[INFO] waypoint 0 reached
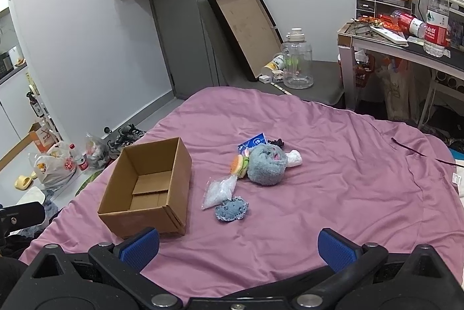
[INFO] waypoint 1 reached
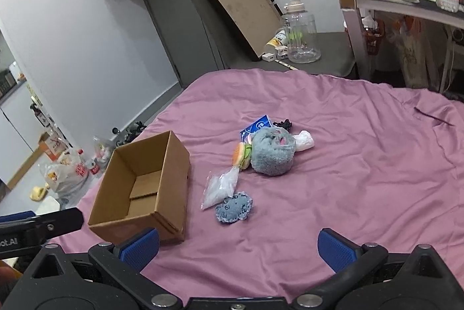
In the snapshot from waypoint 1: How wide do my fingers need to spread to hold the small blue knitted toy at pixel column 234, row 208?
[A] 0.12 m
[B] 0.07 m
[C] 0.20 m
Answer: B
